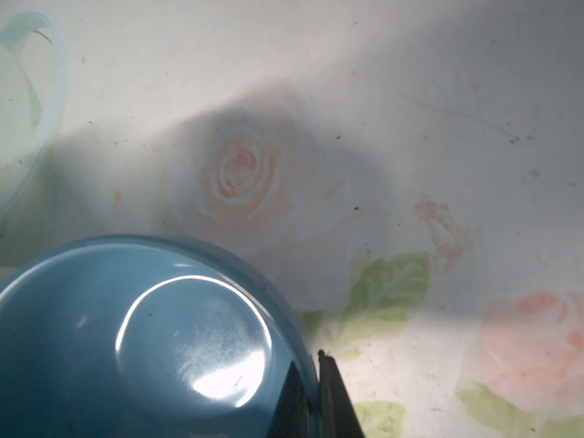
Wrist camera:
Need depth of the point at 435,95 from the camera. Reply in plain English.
10.0 cm or so.

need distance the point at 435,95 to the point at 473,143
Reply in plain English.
2.4 cm

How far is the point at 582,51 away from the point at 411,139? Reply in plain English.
I'd say 6.2 cm.

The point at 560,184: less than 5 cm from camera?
No.

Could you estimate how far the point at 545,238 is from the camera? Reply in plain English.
Its depth is about 9.2 cm.

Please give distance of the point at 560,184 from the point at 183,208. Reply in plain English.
I get 17.6 cm.

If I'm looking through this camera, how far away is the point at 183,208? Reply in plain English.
Depth: 14.7 cm.

